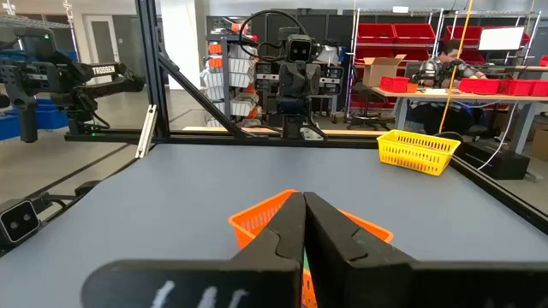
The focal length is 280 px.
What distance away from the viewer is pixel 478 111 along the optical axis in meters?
3.118

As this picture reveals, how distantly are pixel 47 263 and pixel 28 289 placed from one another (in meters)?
0.038

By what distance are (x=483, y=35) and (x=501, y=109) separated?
1037 mm

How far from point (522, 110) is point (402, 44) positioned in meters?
1.583

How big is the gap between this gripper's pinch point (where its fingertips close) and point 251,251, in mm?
52

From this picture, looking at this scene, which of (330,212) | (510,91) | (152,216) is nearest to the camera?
(330,212)

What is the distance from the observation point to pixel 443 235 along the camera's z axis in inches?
14.61

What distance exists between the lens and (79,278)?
0.292 meters

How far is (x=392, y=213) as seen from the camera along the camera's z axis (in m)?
0.424

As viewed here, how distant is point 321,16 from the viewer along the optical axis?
3817 millimetres

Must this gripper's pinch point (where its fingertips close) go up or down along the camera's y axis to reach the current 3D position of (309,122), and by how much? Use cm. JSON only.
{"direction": "up", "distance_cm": 10.8}

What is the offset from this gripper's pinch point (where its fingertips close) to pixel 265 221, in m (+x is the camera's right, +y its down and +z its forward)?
(-0.022, 0.065, 0.241)

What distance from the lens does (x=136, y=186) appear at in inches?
19.70

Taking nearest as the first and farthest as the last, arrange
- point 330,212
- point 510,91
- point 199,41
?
point 330,212 → point 510,91 → point 199,41

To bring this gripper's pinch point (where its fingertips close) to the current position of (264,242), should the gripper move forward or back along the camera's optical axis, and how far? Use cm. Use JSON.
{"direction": "back", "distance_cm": 4.4}

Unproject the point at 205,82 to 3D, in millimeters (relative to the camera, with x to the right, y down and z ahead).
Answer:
(-666, -703, 2666)

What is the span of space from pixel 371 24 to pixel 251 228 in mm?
4014

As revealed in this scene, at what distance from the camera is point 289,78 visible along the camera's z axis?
0.527m

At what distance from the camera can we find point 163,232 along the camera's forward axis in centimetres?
37.3

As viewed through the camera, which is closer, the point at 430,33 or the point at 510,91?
the point at 510,91

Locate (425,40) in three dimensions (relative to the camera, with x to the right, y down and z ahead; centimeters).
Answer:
(196.4, -149.6, 357.7)

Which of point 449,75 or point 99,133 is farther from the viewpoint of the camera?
point 449,75

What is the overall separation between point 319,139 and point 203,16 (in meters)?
4.032

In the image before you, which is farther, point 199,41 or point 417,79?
point 199,41

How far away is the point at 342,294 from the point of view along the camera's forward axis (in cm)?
6.2

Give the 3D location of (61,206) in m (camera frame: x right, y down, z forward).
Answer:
(-0.361, 0.086, 0.463)

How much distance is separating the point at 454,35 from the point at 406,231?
442.6 cm
